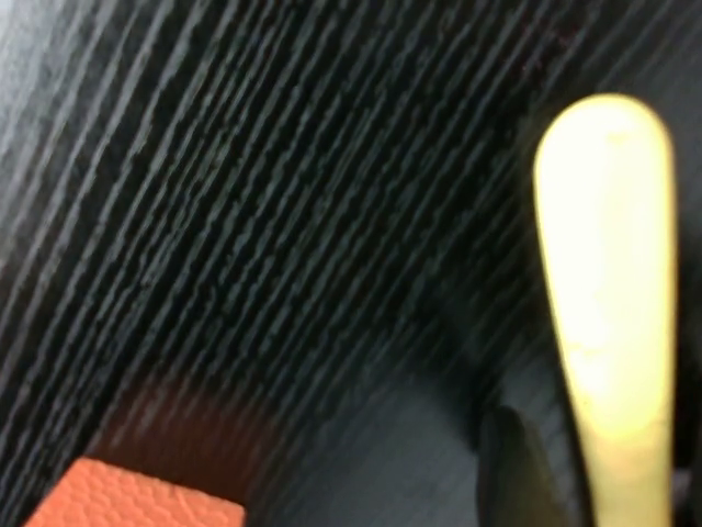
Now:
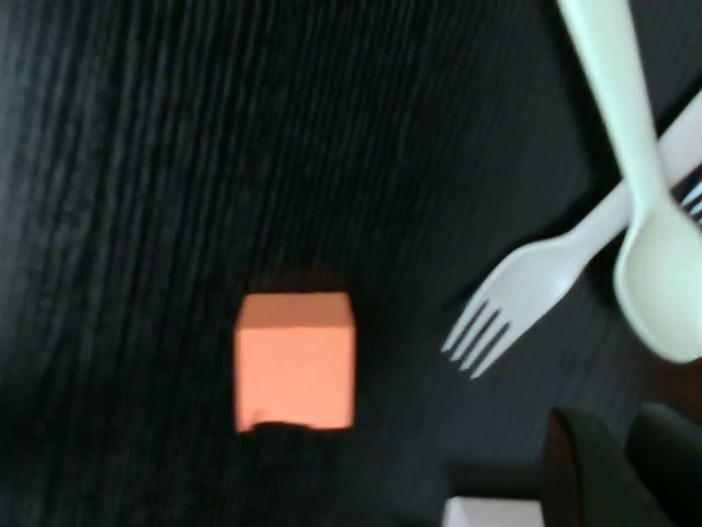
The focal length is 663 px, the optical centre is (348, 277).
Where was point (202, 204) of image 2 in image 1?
[34, 294]
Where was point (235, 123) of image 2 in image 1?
[124, 179]
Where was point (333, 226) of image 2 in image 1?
[253, 400]
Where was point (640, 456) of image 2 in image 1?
on the gripper
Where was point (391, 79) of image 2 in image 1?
[429, 193]
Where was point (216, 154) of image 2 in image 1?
[78, 220]
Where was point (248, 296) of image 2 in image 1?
[75, 464]
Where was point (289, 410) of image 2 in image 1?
out of view
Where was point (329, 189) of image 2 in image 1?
[263, 339]
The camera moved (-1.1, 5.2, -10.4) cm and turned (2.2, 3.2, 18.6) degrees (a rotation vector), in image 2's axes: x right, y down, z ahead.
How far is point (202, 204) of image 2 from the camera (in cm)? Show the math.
Match in image 1: (34, 294)
Lens distortion: small
Without the rotation = (34, 294) rotated by (-2.2, -3.2, -18.6) degrees = (13, 429)
Parallax in y = 429 - 204 = 225 px
Pixels from centre = 429 - 277 = 152 px
Depth = (focal length * move down - pixels from centre * move ahead) / parallax = (663 * 5.2 - 152 * (-10.4)) / 225 = (3447.6 - (-1580.8)) / 225 = 5028.4 / 225 = 22.3 cm
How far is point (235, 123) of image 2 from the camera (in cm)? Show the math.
Match in image 1: (124, 179)
Lens distortion: small
Without the rotation = (124, 179) rotated by (-2.2, -3.2, -18.6) degrees = (67, 286)
Parallax in x = 67 - 235 = -168 px
Pixels from centre = 67 - 348 = -281 px
Depth = (focal length * move right - pixels from centre * move ahead) / parallax = (663 * (-1.1) - (-281) * (-10.4)) / (-168) = (-729.3 - 2922.4) / (-168) = -3651.7 / (-168) = 21.7 cm
